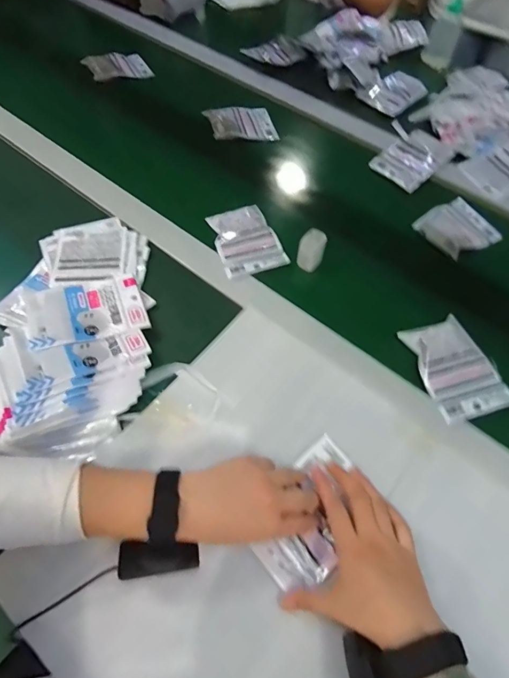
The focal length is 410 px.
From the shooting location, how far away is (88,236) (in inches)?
23.72

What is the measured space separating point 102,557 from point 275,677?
19.4 cm

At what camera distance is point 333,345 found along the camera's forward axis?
507 mm

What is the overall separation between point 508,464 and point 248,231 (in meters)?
0.452

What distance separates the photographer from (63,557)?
0.408m

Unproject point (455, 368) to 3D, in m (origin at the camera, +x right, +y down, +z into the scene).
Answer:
(0.260, 0.038, 0.525)

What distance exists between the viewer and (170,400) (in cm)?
49.0

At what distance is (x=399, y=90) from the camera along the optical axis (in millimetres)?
824

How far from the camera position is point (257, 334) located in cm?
52.4

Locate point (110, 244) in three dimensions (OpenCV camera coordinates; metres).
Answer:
(-0.214, -0.142, 0.597)

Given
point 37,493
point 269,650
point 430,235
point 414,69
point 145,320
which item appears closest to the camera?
point 37,493

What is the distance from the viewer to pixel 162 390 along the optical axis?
503 mm

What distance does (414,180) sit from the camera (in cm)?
70.4

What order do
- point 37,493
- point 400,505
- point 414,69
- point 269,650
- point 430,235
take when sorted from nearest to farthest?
point 37,493, point 269,650, point 400,505, point 430,235, point 414,69

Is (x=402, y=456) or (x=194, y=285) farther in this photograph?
(x=194, y=285)

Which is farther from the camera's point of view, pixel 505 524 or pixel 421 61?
pixel 421 61

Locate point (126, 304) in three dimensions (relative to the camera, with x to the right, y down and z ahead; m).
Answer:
(-0.169, -0.046, 0.537)

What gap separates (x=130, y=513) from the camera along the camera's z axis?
36.5cm

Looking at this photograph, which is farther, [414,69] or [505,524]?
[414,69]

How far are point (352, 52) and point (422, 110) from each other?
0.233 meters

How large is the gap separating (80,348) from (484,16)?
1290 millimetres

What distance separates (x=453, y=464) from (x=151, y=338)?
1.270ft

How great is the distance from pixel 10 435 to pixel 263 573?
0.294 meters
